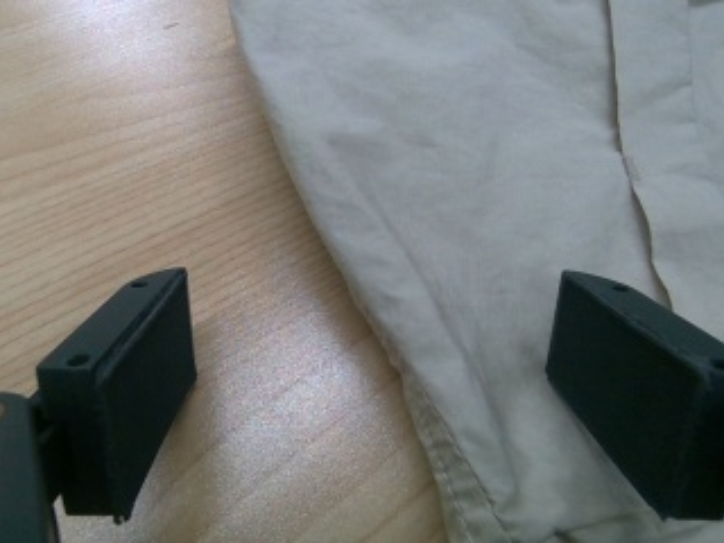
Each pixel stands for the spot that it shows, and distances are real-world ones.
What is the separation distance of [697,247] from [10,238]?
0.514 feet

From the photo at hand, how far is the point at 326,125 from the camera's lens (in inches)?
4.38

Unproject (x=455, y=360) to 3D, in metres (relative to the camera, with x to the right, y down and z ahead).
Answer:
(0.017, 0.016, 0.090)

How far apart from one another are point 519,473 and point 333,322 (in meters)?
0.05

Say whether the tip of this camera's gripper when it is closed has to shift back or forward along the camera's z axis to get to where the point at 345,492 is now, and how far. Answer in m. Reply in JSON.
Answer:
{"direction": "back", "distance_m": 0.021}

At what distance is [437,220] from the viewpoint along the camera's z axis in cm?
10.6

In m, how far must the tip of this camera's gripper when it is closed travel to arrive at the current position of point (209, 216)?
0.05

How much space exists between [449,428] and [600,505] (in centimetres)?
2.7

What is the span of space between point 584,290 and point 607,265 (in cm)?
2.7

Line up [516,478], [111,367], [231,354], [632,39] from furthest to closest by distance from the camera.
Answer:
[632,39]
[231,354]
[516,478]
[111,367]

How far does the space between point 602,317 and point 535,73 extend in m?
0.08

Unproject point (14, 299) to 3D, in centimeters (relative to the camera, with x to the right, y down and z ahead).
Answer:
(-7.9, 0.6, 10.6)

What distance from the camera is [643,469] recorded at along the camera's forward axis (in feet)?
0.24

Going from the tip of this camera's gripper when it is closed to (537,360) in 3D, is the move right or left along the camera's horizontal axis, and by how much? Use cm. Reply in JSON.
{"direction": "right", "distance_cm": 3.1}

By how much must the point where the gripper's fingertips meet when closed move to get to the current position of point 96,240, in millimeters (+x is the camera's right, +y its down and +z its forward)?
(-67, -15, 1)

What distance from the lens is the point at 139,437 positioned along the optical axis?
0.223 ft

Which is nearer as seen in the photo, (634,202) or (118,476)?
(118,476)

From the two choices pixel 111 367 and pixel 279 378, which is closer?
pixel 111 367

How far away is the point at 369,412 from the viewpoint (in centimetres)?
10.1

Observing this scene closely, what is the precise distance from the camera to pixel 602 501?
8.3 centimetres

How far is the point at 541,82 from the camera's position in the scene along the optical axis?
0.13 meters

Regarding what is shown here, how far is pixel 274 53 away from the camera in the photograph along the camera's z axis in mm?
122

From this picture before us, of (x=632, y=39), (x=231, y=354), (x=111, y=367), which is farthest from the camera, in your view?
(x=632, y=39)

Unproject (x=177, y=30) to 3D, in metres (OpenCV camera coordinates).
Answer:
(-0.060, -0.079, 0.156)

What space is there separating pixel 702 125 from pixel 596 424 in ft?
0.31

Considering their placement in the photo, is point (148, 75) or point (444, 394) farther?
point (148, 75)

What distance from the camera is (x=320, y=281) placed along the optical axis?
0.11 meters
